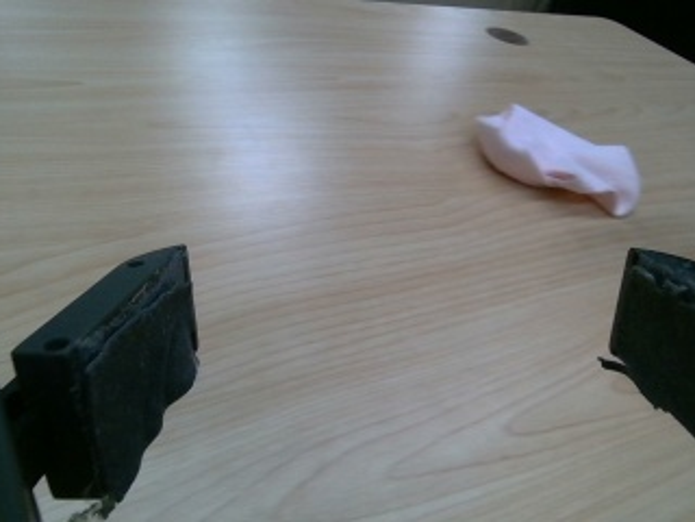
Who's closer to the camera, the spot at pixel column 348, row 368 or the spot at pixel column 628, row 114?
the spot at pixel column 348, row 368
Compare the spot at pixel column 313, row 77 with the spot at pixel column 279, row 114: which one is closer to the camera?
the spot at pixel column 279, row 114
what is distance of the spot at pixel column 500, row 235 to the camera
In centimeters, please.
25.8 centimeters
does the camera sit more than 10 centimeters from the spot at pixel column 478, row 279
yes
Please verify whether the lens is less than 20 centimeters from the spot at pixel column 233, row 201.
no
